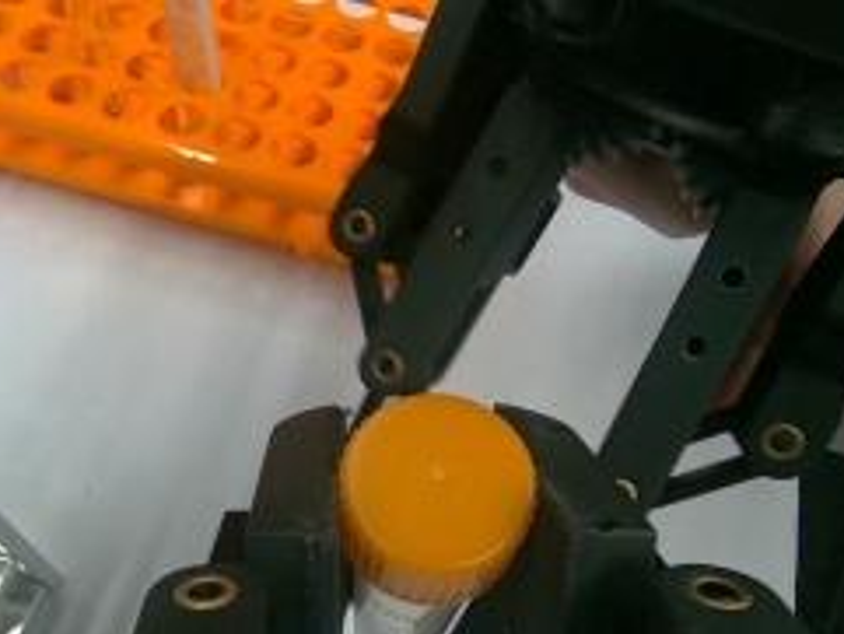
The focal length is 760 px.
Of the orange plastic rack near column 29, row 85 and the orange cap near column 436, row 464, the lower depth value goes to the orange cap.
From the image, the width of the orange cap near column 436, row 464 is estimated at 1.9 centimeters.
